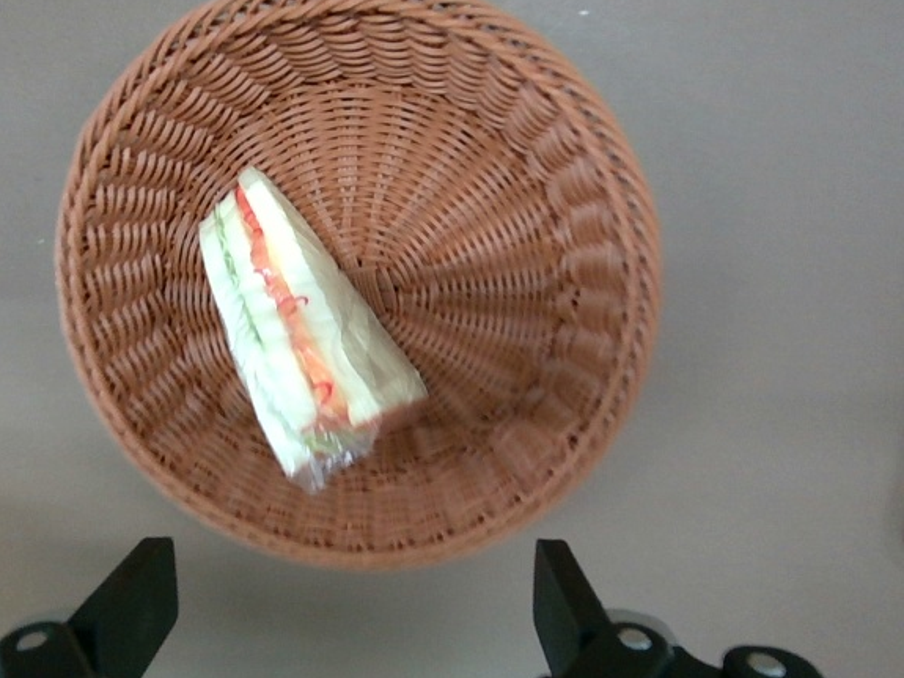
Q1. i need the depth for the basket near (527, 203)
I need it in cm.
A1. Roughly 31.7 cm

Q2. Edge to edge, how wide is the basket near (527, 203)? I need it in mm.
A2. Roughly 286 mm

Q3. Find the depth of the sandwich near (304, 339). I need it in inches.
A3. Roughly 9.8 in

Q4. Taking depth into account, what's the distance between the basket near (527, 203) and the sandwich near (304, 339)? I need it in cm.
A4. Roughly 14.4 cm

